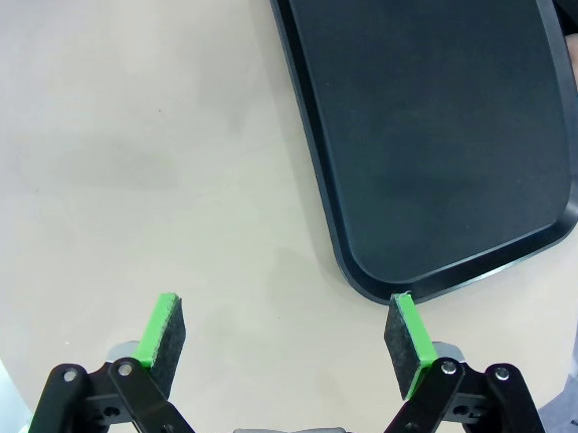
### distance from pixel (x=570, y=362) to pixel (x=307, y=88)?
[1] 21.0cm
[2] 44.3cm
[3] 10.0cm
[2] 44.3cm

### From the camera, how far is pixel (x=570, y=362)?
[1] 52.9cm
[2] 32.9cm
[2] 32.9cm

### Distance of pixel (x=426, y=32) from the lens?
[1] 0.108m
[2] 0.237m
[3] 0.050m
[2] 0.237m

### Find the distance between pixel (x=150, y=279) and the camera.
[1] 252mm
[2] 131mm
[1] 252mm

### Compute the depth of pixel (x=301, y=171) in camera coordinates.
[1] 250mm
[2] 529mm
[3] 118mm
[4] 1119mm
[1] 250mm

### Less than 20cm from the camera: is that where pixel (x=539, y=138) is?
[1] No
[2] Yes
[1] No

